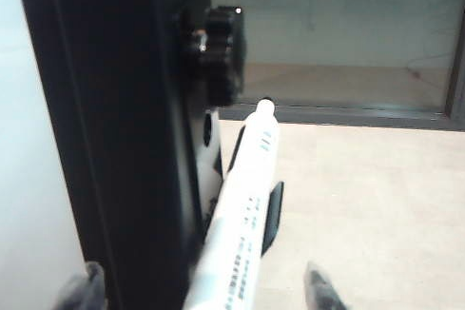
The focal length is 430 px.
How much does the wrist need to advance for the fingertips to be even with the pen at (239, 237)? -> Approx. 0.5 in.
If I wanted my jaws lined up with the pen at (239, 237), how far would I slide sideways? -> 0.3 in to the right, roughly.
